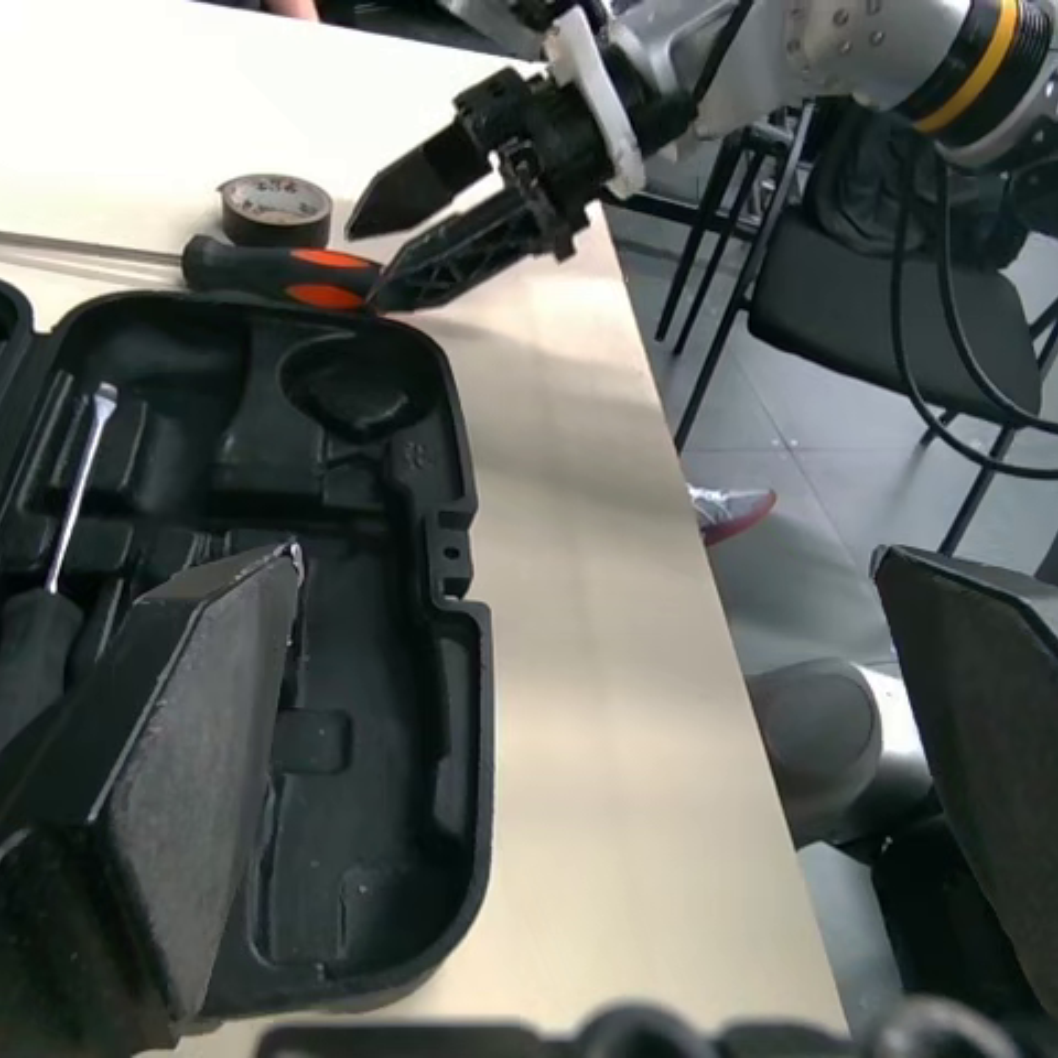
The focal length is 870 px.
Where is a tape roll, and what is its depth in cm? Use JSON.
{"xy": [267, 208], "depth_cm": 38.4}
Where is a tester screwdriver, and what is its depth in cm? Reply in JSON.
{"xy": [283, 274], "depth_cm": 35.9}
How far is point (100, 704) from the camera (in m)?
0.065
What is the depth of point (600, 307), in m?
0.416
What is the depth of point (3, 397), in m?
0.254
